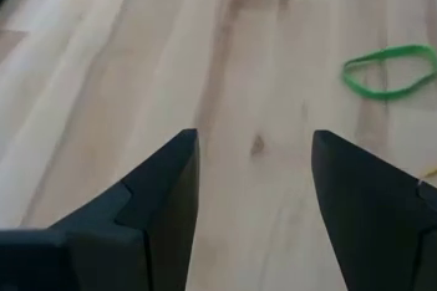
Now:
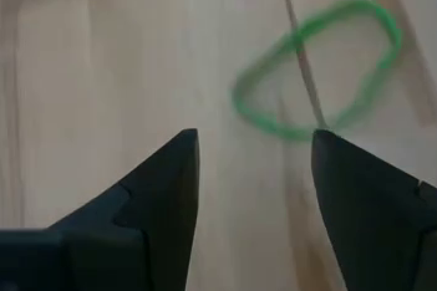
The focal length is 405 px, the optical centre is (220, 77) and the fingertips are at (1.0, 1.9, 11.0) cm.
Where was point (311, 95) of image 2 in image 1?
[383, 80]
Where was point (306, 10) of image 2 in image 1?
[392, 44]
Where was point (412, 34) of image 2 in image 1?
out of view
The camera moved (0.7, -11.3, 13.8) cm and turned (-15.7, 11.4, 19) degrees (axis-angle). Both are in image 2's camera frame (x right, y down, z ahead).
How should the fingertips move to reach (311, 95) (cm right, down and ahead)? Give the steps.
In image 1: (383, 80)
Lens distortion: small
Without the rotation = (383, 80) rotated by (15.7, -11.4, -19) degrees = (276, -70)
Parallax in y = -70 - 95 = -165 px
Pixels from centre = -70 - 77 = -147 px
Depth = (focal length · move down - pixels from centre · move ahead) / parallax = (405 · (-11.3) - (-147) · 13.8) / (-165) = (-4576.5 - (-2028.6)) / (-165) = -2547.9 / (-165) = 15.4 cm
Right of the camera = (x - centre x) · depth / focal length = (311 - 220) · 15.4 / 405 = 3.5 cm
Down from the camera = (y - centre y) · depth / focal length = (95 - 77) · 15.4 / 405 = 0.7 cm
Offset = (right, down, depth) - fingertips = (3.5, 0.7, 15.4) - (1.0, 1.9, 11.0) = (2.5, -1.2, 4.4) cm
Is that point where the fingertips would close? no
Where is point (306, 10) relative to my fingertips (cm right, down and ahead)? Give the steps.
In image 1: (392, 44)
Lens distortion: small
Without the rotation = (392, 44) rotated by (15.7, -11.4, -19) degrees = (275, -110)
Parallax in y = -110 - 10 = -120 px
Pixels from centre = -110 - 77 = -187 px
Depth = (focal length · move down - pixels from centre · move ahead) / parallax = (405 · (-11.3) - (-187) · 13.8) / (-120) = (-4576.5 - (-2580.6)) / (-120) = -1995.9 / (-120) = 16.6 cm
Right of the camera = (x - centre x) · depth / focal length = (306 - 220) · 16.6 / 405 = 3.5 cm
Down from the camera = (y - centre y) · depth / focal length = (10 - 77) · 16.6 / 405 = -2.7 cm
Offset = (right, down, depth) - fingertips = (3.5, -2.7, 16.6) - (1.0, 1.9, 11.0) = (2.5, -4.6, 5.6) cm
Is that point where the fingertips would close? no
